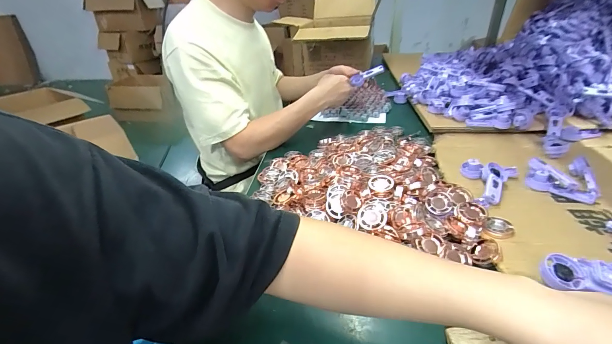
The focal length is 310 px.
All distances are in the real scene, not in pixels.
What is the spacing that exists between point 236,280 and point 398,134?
23.71 inches

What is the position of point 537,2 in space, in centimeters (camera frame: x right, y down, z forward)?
(90.5, -66.4, 118.3)

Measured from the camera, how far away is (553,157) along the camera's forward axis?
591mm

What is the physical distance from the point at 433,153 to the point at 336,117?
32.2 cm

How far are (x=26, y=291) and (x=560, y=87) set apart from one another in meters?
1.00

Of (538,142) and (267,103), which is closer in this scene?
(538,142)

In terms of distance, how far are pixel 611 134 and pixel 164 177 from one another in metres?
0.90

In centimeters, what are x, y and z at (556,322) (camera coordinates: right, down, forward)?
(17.2, 10.3, 20.8)

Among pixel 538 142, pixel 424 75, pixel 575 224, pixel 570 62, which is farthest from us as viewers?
pixel 424 75

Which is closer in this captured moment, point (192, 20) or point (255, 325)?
point (255, 325)

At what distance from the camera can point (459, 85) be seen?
0.78m

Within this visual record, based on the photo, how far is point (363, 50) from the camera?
3.917ft

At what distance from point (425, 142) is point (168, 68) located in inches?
24.10

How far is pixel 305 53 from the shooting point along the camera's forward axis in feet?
4.21

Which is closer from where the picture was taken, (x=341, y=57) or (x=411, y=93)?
(x=411, y=93)

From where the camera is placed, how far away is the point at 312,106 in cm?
72.1

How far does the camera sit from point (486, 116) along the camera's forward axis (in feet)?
2.35

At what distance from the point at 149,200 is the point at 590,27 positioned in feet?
4.36

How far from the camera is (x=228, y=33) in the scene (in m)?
0.73

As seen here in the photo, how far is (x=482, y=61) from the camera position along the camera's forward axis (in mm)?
968

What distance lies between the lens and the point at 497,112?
0.71m

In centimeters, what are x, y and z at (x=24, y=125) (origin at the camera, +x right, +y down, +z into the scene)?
(-17.5, -2.9, 19.3)

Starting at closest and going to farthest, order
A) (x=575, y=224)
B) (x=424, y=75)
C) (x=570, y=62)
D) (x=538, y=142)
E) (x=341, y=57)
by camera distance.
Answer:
(x=575, y=224)
(x=538, y=142)
(x=570, y=62)
(x=424, y=75)
(x=341, y=57)
